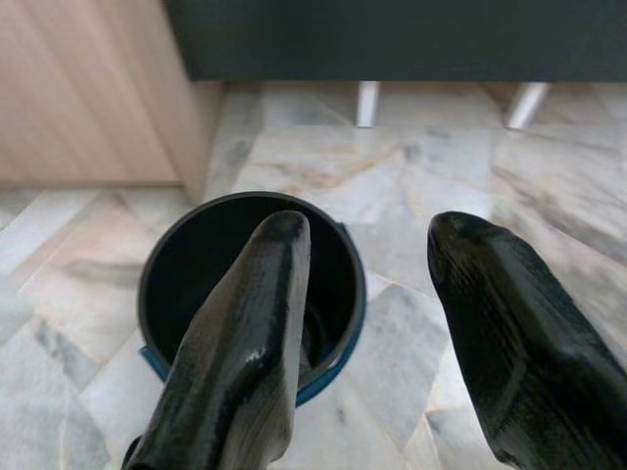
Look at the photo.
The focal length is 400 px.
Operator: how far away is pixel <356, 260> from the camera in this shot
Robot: The depth is 48.9 cm.
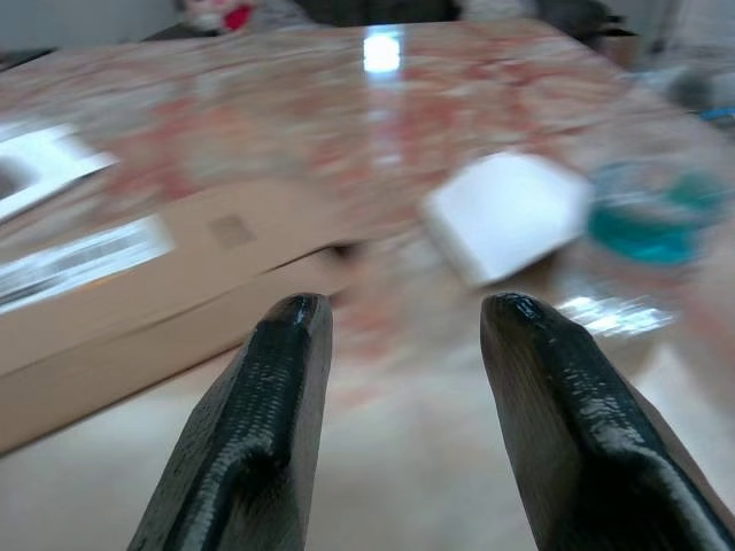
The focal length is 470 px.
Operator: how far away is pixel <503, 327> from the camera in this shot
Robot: The depth is 9.0 cm.
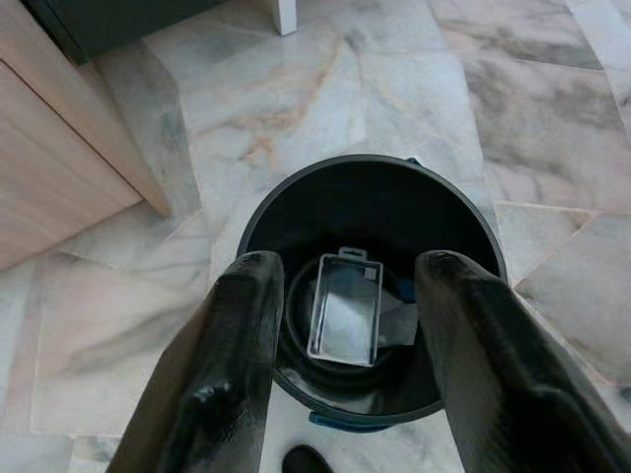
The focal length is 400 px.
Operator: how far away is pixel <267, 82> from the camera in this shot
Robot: The depth is 80.7 cm.
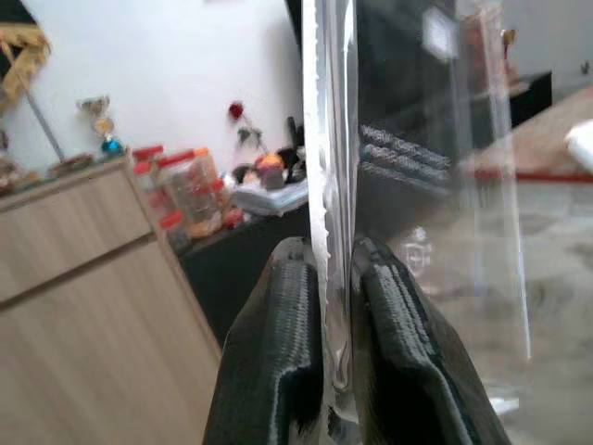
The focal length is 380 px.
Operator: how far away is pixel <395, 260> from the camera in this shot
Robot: The depth is 7.7 cm.
